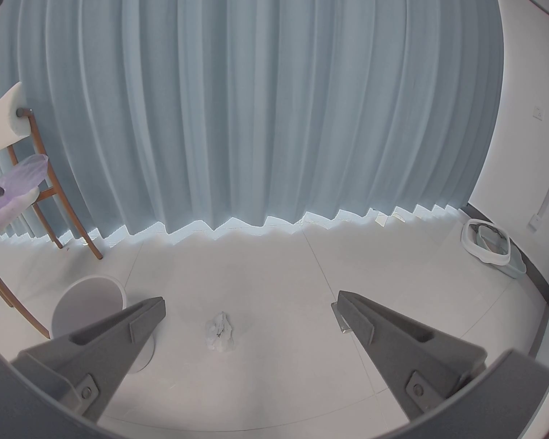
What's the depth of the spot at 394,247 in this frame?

Around 80.2 cm.

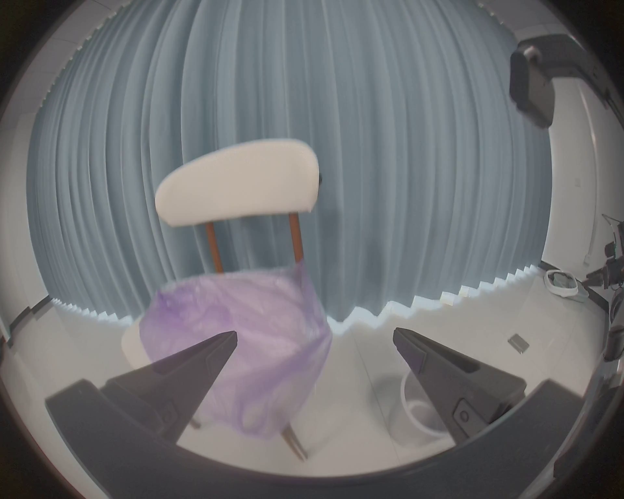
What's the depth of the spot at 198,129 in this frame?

Around 46.1 cm.

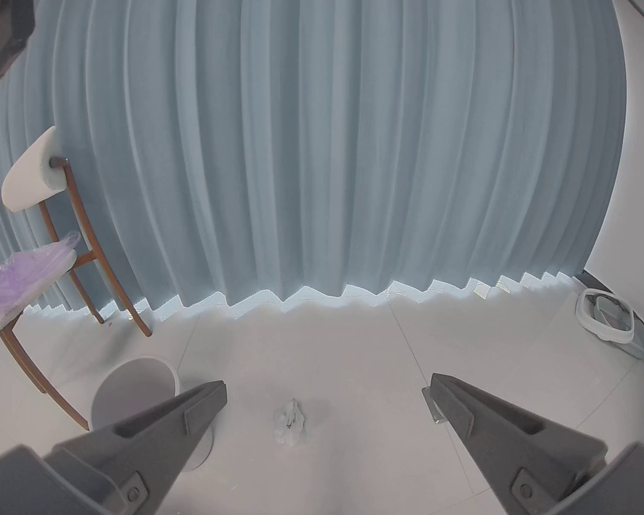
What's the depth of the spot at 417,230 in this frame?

Around 75.7 cm.

